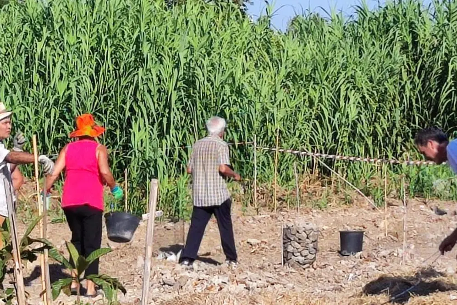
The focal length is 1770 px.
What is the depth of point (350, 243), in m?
19.403
